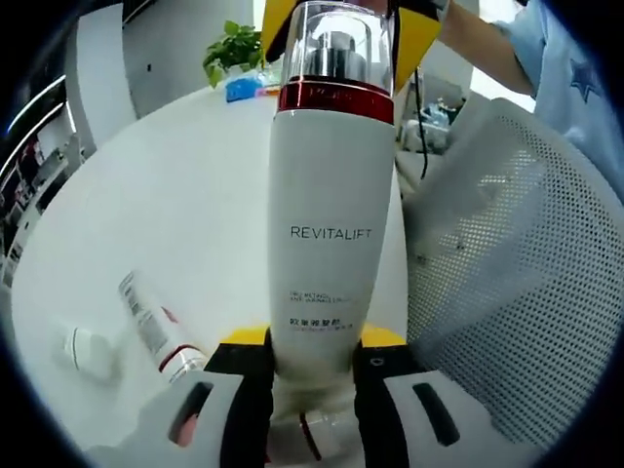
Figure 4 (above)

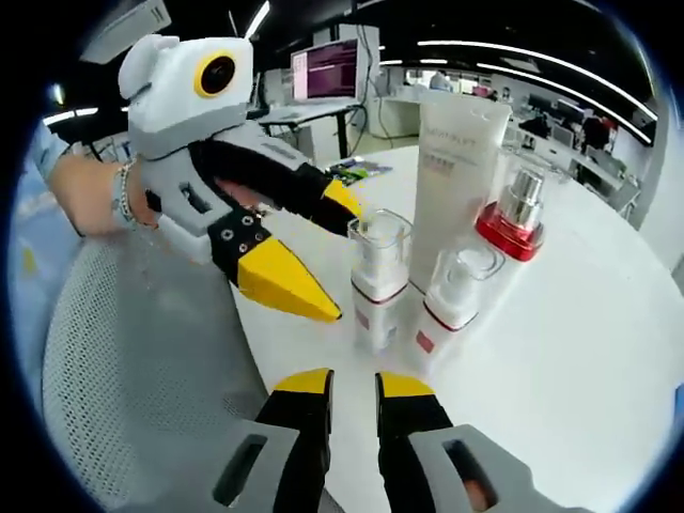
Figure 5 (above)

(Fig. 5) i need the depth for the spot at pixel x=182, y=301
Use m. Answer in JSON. {"estimate_m": 0.230}
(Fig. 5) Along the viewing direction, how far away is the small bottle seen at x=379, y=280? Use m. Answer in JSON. {"estimate_m": 0.120}
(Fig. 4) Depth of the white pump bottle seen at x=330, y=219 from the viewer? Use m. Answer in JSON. {"estimate_m": 0.057}
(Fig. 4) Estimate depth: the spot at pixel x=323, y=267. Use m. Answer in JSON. {"estimate_m": 0.062}
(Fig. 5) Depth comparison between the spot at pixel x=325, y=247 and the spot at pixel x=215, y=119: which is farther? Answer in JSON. {"estimate": "spot at pixel x=325, y=247"}
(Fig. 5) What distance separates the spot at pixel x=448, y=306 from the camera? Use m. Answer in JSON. {"estimate_m": 0.106}
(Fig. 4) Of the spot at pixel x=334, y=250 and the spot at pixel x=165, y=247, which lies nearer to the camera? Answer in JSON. {"estimate": "spot at pixel x=334, y=250"}
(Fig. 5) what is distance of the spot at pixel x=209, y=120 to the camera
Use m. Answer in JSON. {"estimate_m": 0.087}
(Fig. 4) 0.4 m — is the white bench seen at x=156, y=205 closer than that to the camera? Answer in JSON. {"estimate": true}
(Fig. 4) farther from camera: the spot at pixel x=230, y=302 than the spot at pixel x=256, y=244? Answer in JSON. {"estimate": false}
